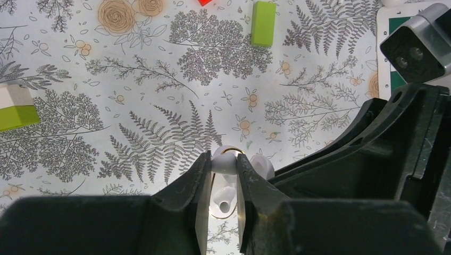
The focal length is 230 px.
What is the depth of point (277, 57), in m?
0.300
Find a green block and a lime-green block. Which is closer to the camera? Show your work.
Green block: at (264, 15), depth ~ 27.8 cm
Lime-green block: at (17, 116), depth ~ 22.5 cm
Compare the depths: 22.5 < 27.8
Closer to the camera: lime-green block
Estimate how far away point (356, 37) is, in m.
0.318
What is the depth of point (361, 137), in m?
0.132
